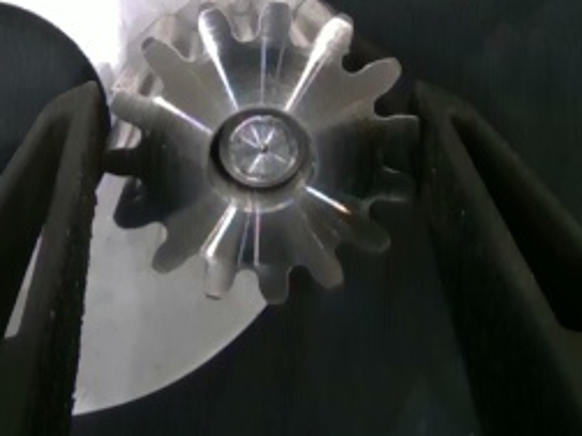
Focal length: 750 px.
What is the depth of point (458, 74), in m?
0.147
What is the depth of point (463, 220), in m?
0.096
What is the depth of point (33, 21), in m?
0.148
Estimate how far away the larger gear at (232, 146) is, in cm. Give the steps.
Actual span ≈ 4.4 cm
Endpoints: (125, 155), (415, 132)
Span in the image = √((415 − 125)² + (155 − 132)²) = 291 px
Depth = focal length × actual span ÷ span in the image = 750 × 4.4 ÷ 291 = 11.3 cm
